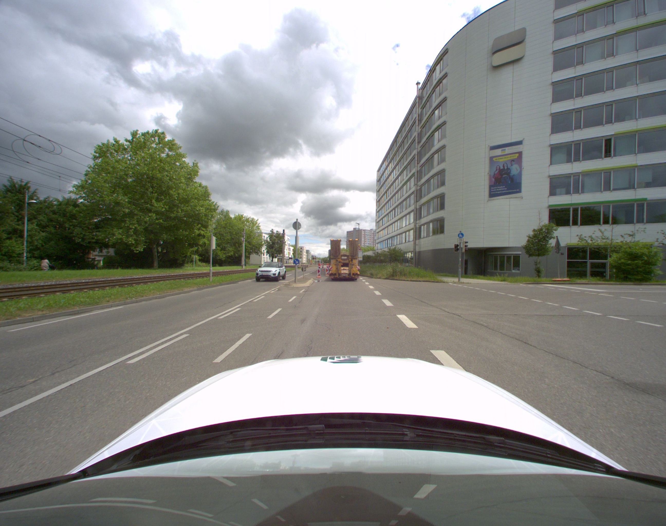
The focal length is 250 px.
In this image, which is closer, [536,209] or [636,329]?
[636,329]

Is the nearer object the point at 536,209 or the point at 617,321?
the point at 617,321

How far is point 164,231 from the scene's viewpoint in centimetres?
3060

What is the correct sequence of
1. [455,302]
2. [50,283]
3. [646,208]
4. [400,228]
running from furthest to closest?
[400,228], [646,208], [50,283], [455,302]

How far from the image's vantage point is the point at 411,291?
12863mm

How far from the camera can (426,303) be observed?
9.36m

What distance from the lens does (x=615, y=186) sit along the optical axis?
24.7 meters

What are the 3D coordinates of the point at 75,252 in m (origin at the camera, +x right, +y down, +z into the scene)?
(-31.73, -1.05, 30.17)

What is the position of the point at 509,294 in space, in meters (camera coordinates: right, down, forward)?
(7.96, 1.49, 11.54)

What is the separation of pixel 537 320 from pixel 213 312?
9.07 m

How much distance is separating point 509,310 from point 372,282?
12.2 metres

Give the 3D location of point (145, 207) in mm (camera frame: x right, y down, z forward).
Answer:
(-24082, -6684, 31267)

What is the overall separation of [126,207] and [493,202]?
4152 centimetres

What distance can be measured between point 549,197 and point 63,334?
3646 centimetres

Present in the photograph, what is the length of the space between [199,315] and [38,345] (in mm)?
3058

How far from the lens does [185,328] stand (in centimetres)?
574

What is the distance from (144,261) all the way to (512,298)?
52626 millimetres

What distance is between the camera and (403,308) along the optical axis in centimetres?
828

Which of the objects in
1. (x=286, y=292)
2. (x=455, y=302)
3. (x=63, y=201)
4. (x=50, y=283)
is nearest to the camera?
(x=455, y=302)

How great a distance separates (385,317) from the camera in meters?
6.90

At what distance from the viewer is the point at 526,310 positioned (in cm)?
792

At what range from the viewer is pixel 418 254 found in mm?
42246

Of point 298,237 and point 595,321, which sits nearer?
point 595,321
